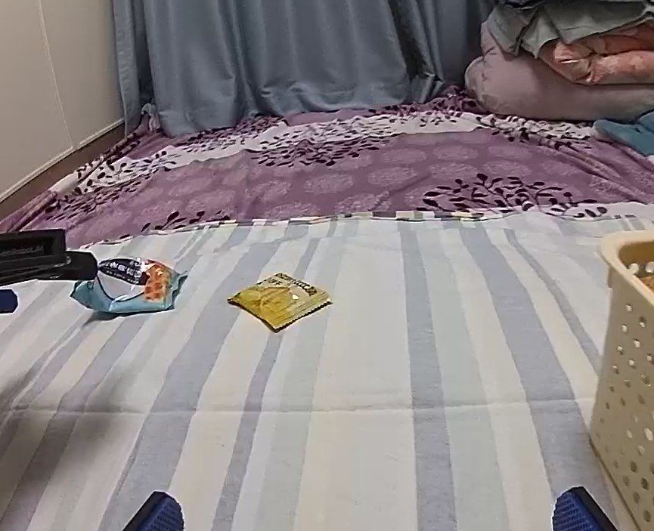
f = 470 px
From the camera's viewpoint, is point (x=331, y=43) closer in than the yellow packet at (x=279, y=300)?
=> No
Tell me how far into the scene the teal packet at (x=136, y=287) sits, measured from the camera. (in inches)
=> 16.5 in
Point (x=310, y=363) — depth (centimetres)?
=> 29.1 cm
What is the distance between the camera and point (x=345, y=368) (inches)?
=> 11.1 in
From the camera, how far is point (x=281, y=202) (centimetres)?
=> 80.8 cm
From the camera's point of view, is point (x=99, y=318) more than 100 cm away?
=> No
